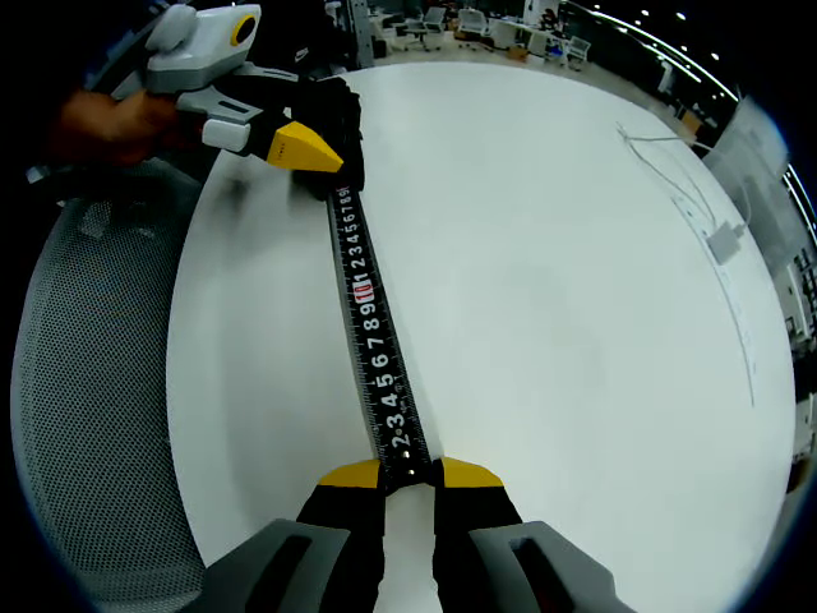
(1) What's the actual width across the black tape measure at (389, 411)? (in inches)
Solution: 0.9 in
(2) Depth estimate for the black tape measure at (389, 411), please.
a) 4.5 in
b) 1.9 in
c) 2.9 in
Solution: a
